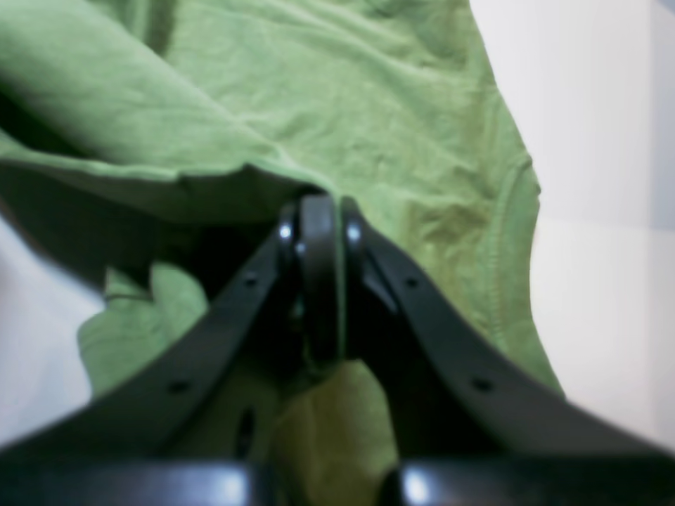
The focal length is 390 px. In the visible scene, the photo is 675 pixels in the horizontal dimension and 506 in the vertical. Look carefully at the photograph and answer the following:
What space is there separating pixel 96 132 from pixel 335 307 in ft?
0.37

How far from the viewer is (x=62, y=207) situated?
166 millimetres

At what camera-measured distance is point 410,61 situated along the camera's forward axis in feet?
0.82

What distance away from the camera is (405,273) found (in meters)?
0.09

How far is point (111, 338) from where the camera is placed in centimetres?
14.9

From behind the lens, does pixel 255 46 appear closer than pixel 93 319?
No

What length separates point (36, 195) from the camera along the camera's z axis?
0.17m

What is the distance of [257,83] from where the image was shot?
0.21 metres

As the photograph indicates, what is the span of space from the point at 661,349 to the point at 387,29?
0.28 meters

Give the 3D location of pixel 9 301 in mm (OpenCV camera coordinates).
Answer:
(-131, 19, 151)

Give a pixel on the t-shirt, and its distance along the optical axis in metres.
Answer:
(334, 105), 0.221 metres

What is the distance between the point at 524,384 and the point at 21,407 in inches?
6.85

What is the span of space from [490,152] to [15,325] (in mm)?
258

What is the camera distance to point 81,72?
138mm

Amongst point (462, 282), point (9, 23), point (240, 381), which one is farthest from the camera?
point (462, 282)

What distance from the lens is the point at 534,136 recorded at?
275mm

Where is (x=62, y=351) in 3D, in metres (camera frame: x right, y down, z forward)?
(-0.109, 0.039, 0.152)

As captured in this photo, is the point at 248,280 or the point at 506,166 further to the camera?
the point at 506,166
